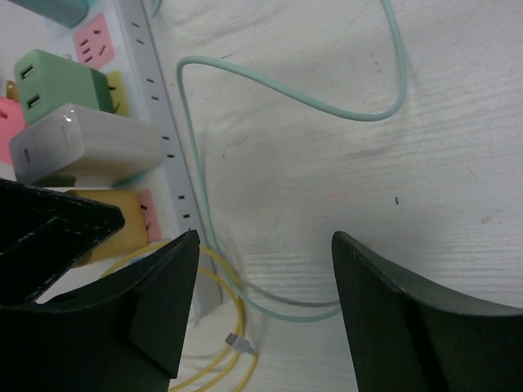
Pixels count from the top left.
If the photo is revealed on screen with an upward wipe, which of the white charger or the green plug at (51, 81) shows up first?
the white charger
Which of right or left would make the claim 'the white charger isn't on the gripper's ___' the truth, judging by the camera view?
right
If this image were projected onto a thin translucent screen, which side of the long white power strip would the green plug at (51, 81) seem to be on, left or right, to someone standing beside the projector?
left
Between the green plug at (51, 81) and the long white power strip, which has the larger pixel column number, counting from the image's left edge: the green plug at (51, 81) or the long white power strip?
the long white power strip
